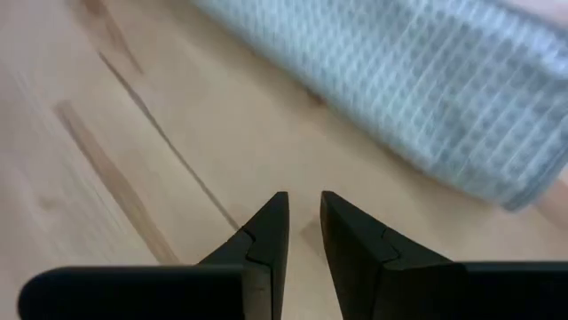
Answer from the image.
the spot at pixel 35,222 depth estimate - 16.7 centimetres
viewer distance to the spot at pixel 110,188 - 16.6 centimetres
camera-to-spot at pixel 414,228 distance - 14.8 centimetres
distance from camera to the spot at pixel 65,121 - 17.6 centimetres
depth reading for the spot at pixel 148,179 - 16.5 centimetres
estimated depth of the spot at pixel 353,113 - 15.4 centimetres
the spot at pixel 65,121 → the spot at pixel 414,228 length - 21.2 centimetres
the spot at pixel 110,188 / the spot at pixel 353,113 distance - 14.4 centimetres
